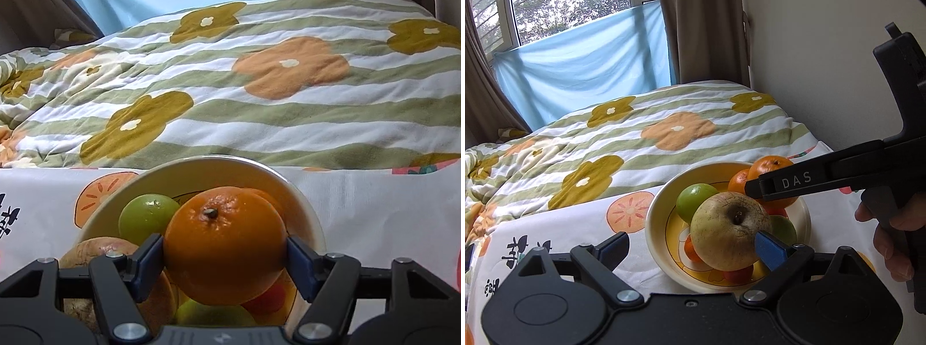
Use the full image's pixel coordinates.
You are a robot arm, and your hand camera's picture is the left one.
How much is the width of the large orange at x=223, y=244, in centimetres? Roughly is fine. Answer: 5
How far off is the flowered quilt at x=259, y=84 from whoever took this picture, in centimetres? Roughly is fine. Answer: 71
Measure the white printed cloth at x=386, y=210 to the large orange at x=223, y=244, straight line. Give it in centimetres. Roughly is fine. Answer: 17
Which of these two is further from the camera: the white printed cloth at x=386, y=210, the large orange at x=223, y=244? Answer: white printed cloth
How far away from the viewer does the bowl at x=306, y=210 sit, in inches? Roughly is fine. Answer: 8
